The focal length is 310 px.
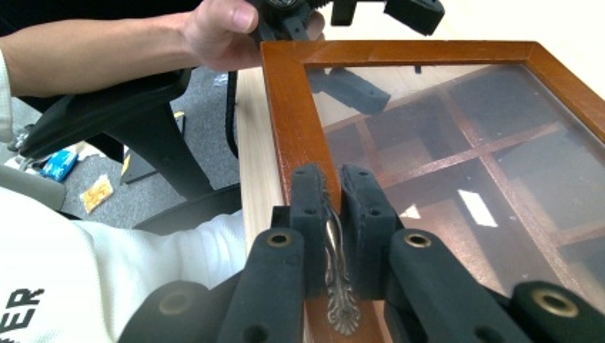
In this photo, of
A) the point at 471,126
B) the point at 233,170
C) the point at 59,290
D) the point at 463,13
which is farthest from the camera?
the point at 233,170

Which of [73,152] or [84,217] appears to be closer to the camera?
[84,217]

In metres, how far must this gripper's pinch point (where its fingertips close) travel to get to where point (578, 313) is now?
0.073

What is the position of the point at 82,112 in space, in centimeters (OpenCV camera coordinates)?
(-26.6, -7.3, 37.2)

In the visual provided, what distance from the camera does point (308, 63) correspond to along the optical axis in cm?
19.6

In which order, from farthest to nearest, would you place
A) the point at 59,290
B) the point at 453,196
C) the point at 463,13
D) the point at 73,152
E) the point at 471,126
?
the point at 73,152, the point at 463,13, the point at 59,290, the point at 471,126, the point at 453,196

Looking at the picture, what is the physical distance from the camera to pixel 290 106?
0.569 feet

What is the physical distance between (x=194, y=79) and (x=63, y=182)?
0.883m

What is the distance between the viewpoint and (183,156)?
1.640ft

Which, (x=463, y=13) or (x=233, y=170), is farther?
(x=233, y=170)

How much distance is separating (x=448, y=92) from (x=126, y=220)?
1429 millimetres

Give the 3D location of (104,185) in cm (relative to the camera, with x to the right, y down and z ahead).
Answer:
(-94.8, 6.1, 148.5)

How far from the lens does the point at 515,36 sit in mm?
305

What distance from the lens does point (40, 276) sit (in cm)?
25.9

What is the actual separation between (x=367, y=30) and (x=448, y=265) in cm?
39.1

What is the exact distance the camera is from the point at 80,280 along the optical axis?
279 millimetres

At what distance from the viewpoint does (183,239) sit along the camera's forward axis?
389 mm

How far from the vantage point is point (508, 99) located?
0.202 meters

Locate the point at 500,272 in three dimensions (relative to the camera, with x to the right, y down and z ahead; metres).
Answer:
(0.083, 0.042, 0.128)

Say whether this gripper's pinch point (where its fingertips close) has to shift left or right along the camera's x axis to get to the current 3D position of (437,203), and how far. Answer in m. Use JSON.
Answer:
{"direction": "right", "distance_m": 0.060}

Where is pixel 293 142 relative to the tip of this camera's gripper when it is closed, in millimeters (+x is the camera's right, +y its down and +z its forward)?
(-13, -24, 46)

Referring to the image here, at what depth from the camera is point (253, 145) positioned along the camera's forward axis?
0.354 metres

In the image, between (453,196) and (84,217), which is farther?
(84,217)

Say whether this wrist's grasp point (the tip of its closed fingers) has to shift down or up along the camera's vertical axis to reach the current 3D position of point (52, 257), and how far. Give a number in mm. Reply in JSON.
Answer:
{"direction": "down", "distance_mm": 68}

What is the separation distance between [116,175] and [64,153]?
439 millimetres

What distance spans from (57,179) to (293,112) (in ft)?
6.266

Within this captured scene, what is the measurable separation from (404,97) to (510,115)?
0.068 m
